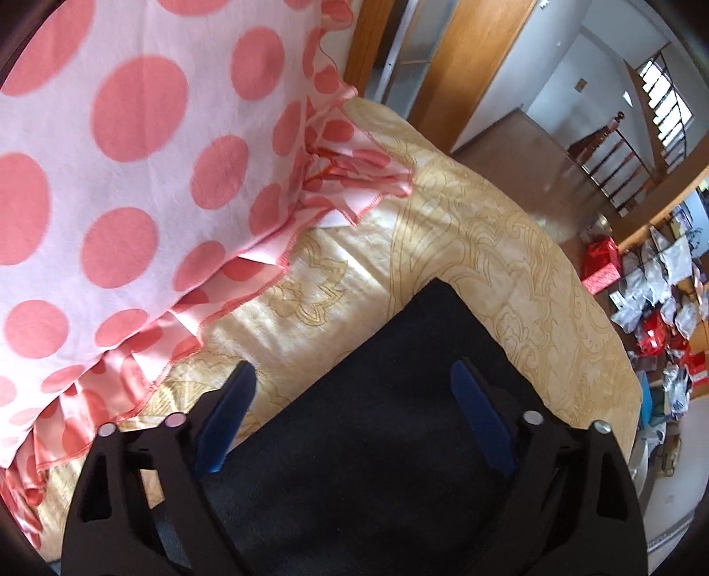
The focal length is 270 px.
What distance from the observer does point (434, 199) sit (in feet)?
0.498

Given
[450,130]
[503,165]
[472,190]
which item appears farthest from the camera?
[503,165]

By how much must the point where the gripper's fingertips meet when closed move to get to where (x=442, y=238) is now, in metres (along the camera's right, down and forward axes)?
(0.046, -0.064, 0.012)

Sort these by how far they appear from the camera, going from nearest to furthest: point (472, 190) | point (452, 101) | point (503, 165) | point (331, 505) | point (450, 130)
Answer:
point (331, 505) → point (472, 190) → point (452, 101) → point (450, 130) → point (503, 165)

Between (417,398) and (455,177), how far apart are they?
0.144 metres

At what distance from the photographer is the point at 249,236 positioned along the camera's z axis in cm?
10.4

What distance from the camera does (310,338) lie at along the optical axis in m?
0.104

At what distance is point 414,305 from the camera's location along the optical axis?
12.0 centimetres

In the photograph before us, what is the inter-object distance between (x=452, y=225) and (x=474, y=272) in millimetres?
31

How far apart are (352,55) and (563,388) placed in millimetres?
456

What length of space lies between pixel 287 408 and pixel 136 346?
0.066 metres

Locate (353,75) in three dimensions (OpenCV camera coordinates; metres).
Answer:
(-0.001, -0.328, 0.326)

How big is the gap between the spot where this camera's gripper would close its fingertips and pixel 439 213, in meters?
0.095

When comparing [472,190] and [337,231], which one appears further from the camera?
[472,190]

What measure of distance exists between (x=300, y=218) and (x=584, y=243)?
237.0cm

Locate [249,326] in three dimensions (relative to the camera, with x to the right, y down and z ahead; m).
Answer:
(-0.041, 0.015, 0.100)

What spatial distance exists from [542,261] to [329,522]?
0.647 ft

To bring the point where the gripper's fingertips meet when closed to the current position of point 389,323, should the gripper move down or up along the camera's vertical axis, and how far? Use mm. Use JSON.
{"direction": "up", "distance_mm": 22}

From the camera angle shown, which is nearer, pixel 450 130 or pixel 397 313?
pixel 397 313

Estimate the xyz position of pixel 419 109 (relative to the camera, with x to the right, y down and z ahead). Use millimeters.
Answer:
(352, -970, 1218)

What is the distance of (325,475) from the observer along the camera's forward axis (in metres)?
0.084

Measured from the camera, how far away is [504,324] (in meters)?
0.128

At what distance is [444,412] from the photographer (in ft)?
0.337

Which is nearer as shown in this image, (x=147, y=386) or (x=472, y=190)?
(x=147, y=386)

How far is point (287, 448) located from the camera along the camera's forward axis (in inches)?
3.38

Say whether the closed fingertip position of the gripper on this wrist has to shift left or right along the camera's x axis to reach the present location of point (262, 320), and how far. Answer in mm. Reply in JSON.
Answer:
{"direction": "left", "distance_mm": 37}

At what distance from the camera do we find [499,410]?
0.066 metres
